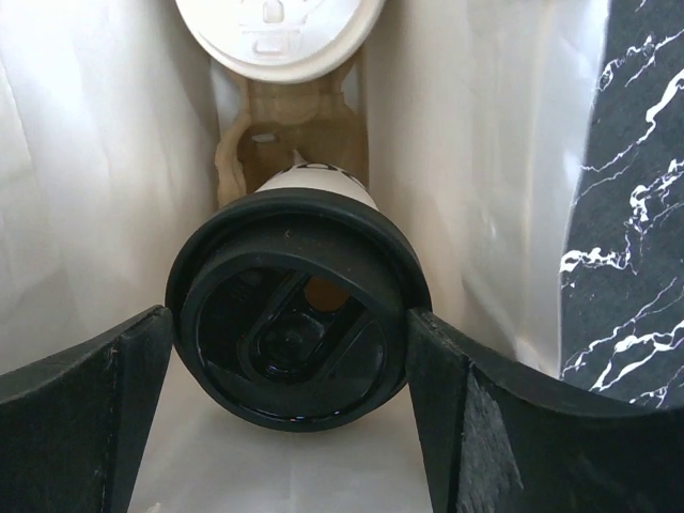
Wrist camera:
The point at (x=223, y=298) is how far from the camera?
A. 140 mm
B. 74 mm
A
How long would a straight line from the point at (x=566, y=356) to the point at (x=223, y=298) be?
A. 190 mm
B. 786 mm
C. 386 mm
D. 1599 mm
C
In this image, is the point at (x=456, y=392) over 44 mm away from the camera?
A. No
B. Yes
B
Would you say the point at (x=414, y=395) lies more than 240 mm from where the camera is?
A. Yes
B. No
B
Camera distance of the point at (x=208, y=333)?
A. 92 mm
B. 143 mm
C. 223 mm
B
